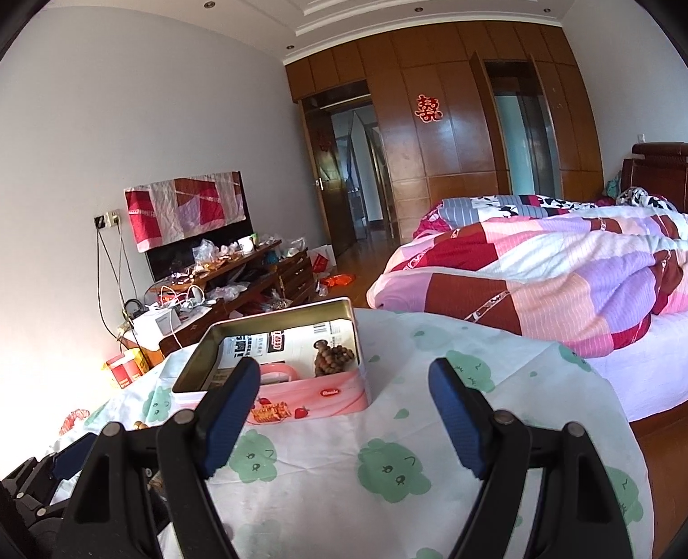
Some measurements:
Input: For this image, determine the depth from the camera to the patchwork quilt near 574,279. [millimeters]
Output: 385mm
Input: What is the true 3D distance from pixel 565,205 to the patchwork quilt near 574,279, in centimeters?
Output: 137.8cm
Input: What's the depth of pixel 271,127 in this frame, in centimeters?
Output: 243.4cm
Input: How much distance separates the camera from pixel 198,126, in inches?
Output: 63.4in
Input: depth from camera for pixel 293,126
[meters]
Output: 2.801m
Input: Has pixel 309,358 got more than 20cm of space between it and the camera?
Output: yes
